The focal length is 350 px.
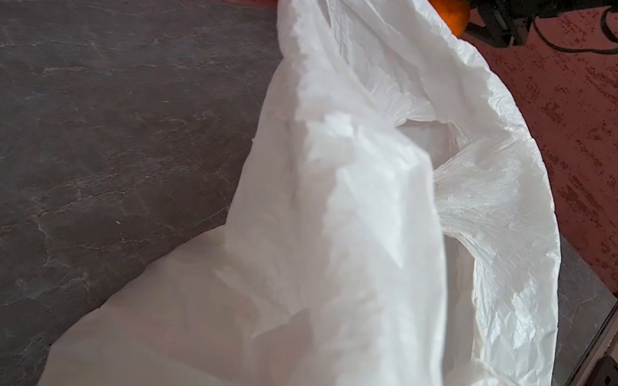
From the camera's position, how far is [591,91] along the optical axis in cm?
54.7

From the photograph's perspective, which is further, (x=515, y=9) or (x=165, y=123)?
(x=165, y=123)

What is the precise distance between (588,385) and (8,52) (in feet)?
2.352

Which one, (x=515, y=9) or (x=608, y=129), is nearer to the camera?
(x=515, y=9)

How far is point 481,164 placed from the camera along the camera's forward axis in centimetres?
14.1

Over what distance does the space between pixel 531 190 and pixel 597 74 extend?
1.949 ft

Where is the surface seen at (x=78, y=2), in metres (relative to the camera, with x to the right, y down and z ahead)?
(-0.262, -0.206, 0.509)

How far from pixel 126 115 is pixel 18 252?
6.53 inches

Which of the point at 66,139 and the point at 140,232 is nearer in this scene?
the point at 140,232

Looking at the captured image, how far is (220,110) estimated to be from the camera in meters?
0.472

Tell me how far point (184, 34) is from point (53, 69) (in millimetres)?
166

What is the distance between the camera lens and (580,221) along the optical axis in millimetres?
584

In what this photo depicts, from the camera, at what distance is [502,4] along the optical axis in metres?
0.324

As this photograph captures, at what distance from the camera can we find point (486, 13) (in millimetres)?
338

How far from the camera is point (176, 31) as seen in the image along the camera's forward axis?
1.772 feet

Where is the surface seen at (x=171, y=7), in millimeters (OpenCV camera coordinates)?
(-181, -237, 571)

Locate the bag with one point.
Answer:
(318,275)

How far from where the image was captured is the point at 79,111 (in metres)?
0.406
